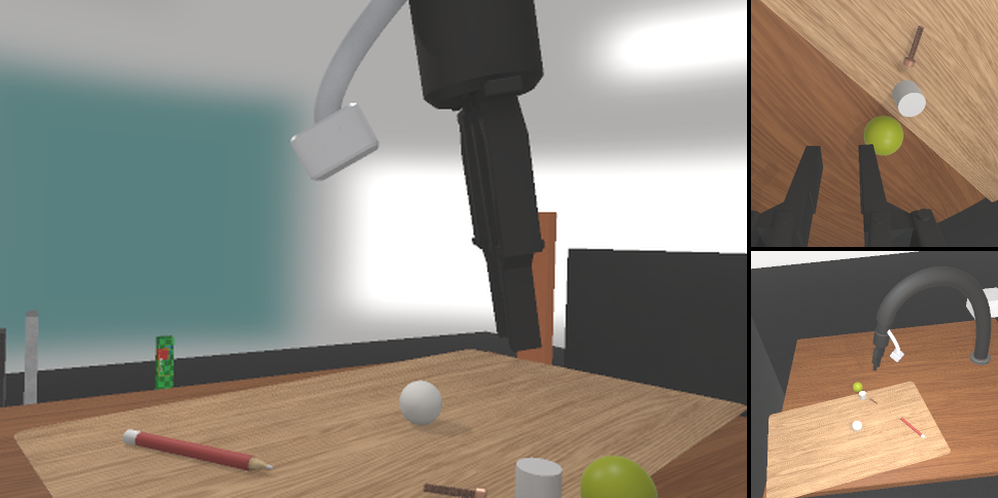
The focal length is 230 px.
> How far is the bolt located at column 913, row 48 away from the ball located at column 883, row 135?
0.089 m
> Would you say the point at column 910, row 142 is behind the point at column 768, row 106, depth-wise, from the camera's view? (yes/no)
yes
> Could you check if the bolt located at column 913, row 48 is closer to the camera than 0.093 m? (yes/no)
no
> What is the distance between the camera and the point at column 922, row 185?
0.359 m
